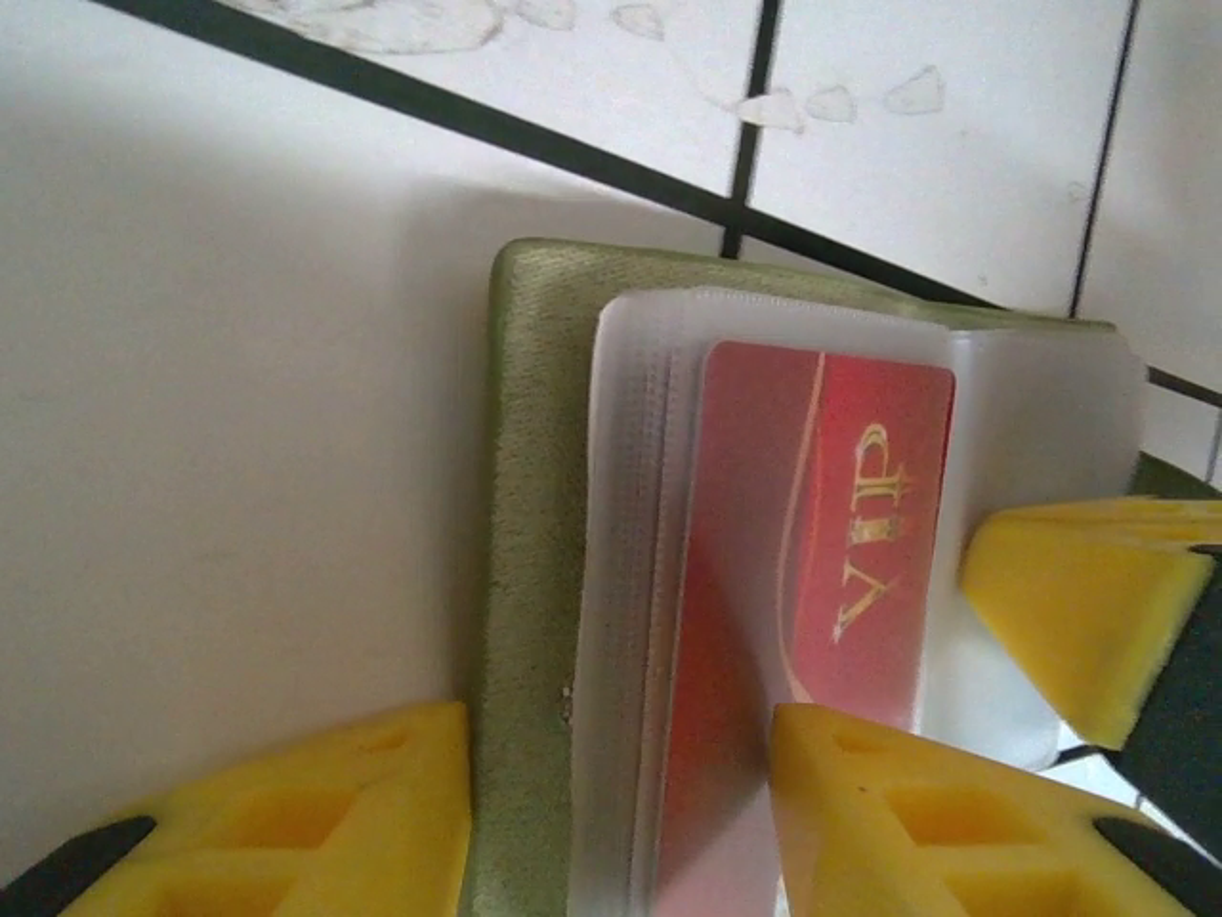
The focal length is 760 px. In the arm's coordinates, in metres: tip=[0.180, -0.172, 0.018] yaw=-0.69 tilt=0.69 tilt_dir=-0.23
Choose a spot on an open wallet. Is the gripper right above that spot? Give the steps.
Open wallet: at (526, 574)
Going straight down, the gripper lands at: (618, 738)
Offset right in the picture ~ -0.011 m
Offset up in the picture ~ 0.022 m
Picture right, in the arm's axes = (cos(yaw), sin(yaw)) = (cos(-0.69), sin(-0.69)) = (0.771, -0.637)
Picture up, in the arm's axes = (-sin(yaw), cos(yaw)) = (0.637, 0.771)
Move = offset right * picture right + offset up * picture up = -0.011 * (0.771, -0.637) + 0.022 * (0.637, 0.771) = (0.006, 0.024) m
Target = tip + move = (0.180, -0.172) + (0.006, 0.024) = (0.186, -0.148) m
Length of the move = sqrt(0.006**2 + 0.024**2) = 0.025 m
Lined up (within 0.02 m)? 0.025 >= 0.02, so no
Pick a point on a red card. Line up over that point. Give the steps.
Red card: at (802, 518)
Going straight down, the gripper lands at: (618, 738)
Offset right in the picture ~ 0.021 m
Offset up in the picture ~ 0.026 m
Picture right, in the arm's axes = (cos(yaw), sin(yaw)) = (cos(-0.69), sin(-0.69)) = (0.771, -0.637)
Picture up, in the arm's axes = (-sin(yaw), cos(yaw)) = (0.637, 0.771)
Move = offset right * picture right + offset up * picture up = 0.021 * (0.771, -0.637) + 0.026 * (0.637, 0.771) = (0.033, 0.007) m
Target = tip + move = (0.180, -0.172) + (0.033, 0.007) = (0.213, -0.165) m
Length of the move = sqrt(0.033**2 + 0.007**2) = 0.034 m
Already lined up (within 0.02 m)? 0.034 >= 0.02, so no
